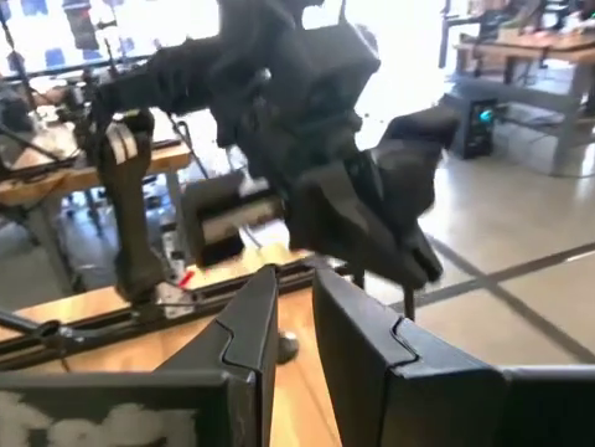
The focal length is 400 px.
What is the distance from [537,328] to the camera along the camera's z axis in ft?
6.029

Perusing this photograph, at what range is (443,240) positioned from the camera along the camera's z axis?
249.2cm

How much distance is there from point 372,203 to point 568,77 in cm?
348.6

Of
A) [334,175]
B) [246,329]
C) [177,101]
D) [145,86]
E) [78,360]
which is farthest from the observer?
[78,360]

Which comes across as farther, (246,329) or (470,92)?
(470,92)

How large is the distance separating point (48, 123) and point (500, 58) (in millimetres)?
3445

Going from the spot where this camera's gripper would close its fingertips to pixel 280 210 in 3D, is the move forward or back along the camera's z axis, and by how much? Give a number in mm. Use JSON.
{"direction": "forward", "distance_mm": 136}

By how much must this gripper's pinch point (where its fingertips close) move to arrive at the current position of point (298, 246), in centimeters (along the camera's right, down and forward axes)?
(-0.1, -0.3, 14.1)

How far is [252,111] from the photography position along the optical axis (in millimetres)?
259

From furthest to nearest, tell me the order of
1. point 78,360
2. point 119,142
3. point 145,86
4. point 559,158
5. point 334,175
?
1. point 559,158
2. point 78,360
3. point 119,142
4. point 145,86
5. point 334,175

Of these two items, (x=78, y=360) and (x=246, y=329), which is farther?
(x=78, y=360)

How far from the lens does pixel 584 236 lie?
240.8 centimetres

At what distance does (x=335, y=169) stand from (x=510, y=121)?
366.7cm

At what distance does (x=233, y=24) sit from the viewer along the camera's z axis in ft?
0.862

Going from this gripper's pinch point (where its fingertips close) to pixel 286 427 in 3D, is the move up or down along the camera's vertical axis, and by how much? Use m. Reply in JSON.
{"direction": "down", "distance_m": 0.271}

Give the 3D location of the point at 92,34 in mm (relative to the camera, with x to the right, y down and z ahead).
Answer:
(-1672, -1542, 3090)

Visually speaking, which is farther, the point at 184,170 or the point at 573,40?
the point at 573,40

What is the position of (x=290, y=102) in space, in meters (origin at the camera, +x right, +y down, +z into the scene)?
(-0.005, -0.071, 0.233)

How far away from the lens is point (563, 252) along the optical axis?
2.296 metres

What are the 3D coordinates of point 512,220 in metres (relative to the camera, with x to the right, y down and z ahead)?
(1.340, -0.021, 2.625)

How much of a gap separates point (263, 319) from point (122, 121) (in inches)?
21.03

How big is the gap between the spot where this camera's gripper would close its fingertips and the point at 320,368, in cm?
59.0

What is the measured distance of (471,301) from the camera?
6.623 feet

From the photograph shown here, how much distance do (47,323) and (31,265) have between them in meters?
2.164

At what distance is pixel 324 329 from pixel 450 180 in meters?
3.327

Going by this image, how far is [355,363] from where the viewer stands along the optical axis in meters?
0.077

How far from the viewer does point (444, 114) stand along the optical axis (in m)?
0.279
